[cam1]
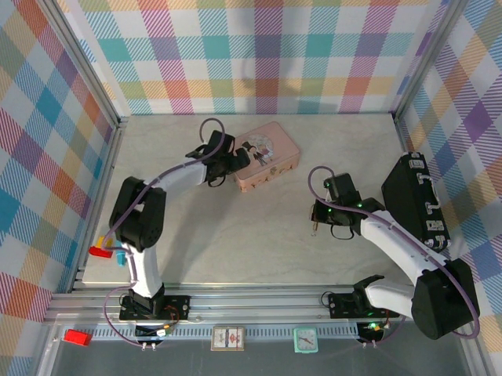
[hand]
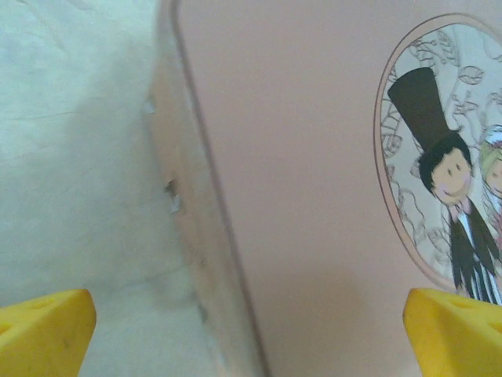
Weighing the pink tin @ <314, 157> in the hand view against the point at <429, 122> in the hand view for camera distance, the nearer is the pink tin @ <314, 157> in the hand view.
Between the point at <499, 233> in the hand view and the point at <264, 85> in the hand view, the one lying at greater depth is the point at <499, 233> in the hand view.
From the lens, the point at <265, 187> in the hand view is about 3.5 inches away.
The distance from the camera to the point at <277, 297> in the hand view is 3.5 inches.
